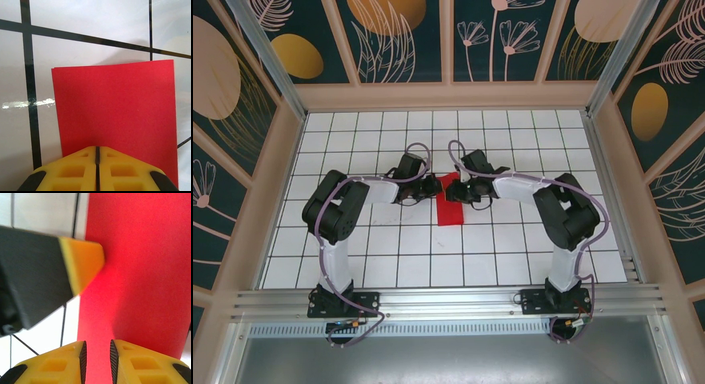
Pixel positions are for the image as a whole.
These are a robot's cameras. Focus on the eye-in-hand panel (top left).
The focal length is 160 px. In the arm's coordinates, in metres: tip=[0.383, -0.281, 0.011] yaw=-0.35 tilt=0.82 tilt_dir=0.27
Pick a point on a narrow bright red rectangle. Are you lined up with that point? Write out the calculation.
Narrow bright red rectangle: at (116, 107)
Where the gripper would land if lowered vertically: (93, 151)
Error right in the image ≈ 0.017 m
Error up in the image ≈ 0.026 m
Image right, in the arm's axes = (cos(yaw), sin(yaw)) = (cos(-0.35), sin(-0.35)) = (0.939, -0.343)
Image up, in the arm's axes = (-sin(yaw), cos(yaw)) = (0.343, 0.939)
Move = error right × image right + error up × image up = 0.017 × (0.939, -0.343) + 0.026 × (0.343, 0.939) = (0.025, 0.019) m
New position = tip + move = (0.383, -0.281) + (0.025, 0.019) = (0.408, -0.262) m
Length of the move = √(0.025² + 0.019²) = 0.031 m
Lined up (within 0.02 m)? 0.031 ≥ 0.02, so no
